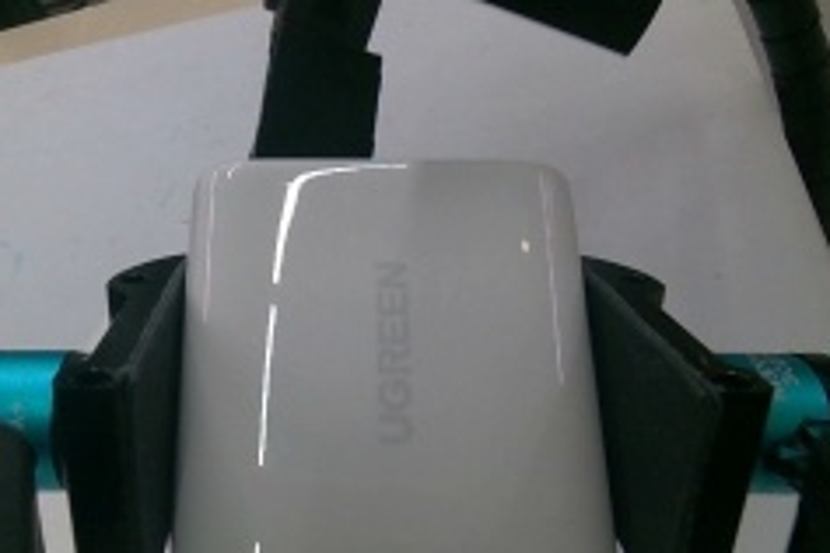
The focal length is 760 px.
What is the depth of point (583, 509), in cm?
7.3
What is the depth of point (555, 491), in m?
0.07
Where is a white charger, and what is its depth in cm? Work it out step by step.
Position in the image: (393, 467)
Endpoints: (183, 374), (590, 374)
Apparent size = 590 − 183 = 407 px
Physical size ≈ 4.1 cm
Depth = focal length × physical size / apparent size = 760 × 4.1 / 407 = 7.7 cm
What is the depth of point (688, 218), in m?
0.24
